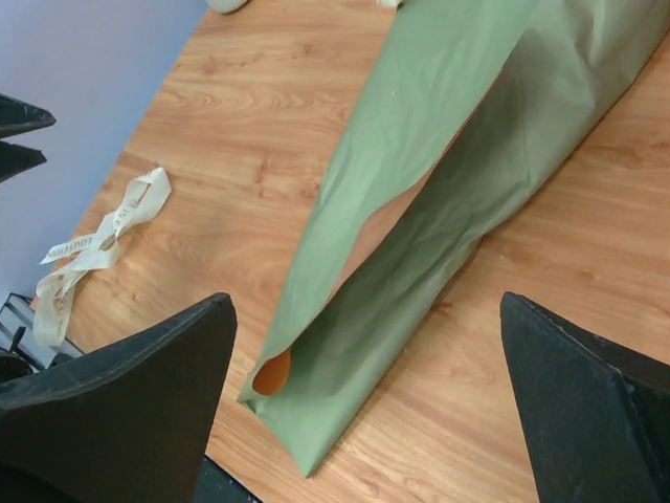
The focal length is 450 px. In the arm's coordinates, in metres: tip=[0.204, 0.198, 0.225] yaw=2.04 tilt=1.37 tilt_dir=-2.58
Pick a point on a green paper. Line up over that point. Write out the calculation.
Green paper: pixel (559, 52)
Going straight down, the gripper lands at: (494, 395)
Gap right in the image ≈ 0.092 m
Gap up in the image ≈ 0.222 m
Image right, in the arm's axes = (cos(yaw), sin(yaw)) = (cos(2.04), sin(2.04)) = (-0.452, 0.892)
Image up, in the arm's axes = (-sin(yaw), cos(yaw)) = (-0.892, -0.452)
Move = gap right × image right + gap up × image up = 0.092 × (-0.452, 0.892) + 0.222 × (-0.892, -0.452) = (-0.240, -0.018) m
New position = tip + move = (0.204, 0.198) + (-0.240, -0.018) = (-0.036, 0.180) m
Distance to move = √((-0.240)² + (-0.018)²) = 0.241 m
Lined up before moving (within 0.02 m)? 0.241 ≥ 0.02, so no
